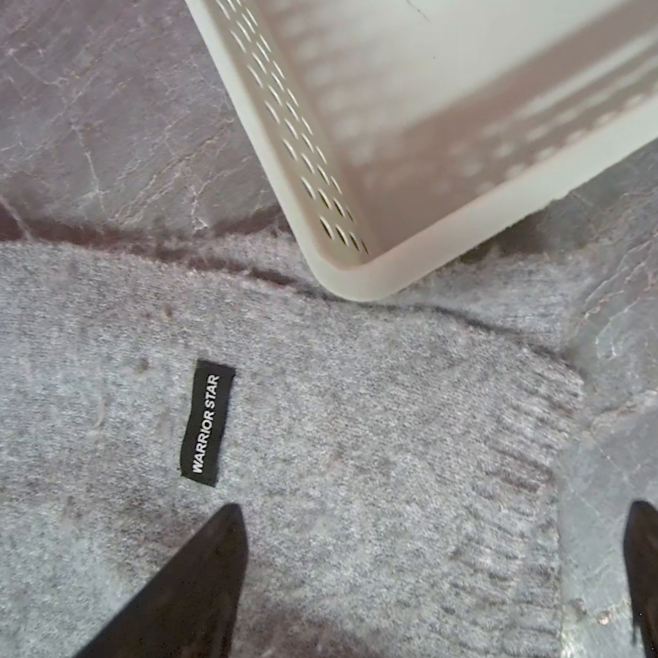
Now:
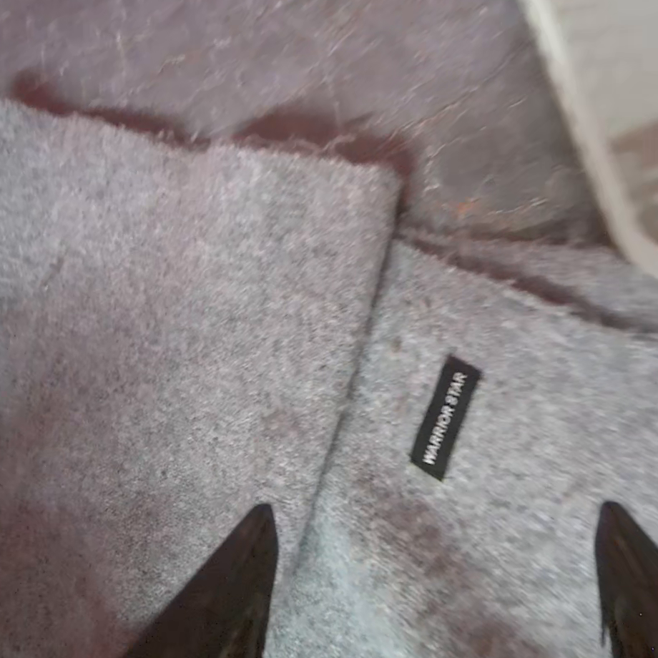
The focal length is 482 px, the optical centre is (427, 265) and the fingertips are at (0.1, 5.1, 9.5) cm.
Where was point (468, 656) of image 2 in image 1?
[245, 653]
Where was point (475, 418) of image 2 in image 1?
[237, 415]
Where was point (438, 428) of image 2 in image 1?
[201, 434]
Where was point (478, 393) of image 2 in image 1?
[236, 390]
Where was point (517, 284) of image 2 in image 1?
[251, 274]
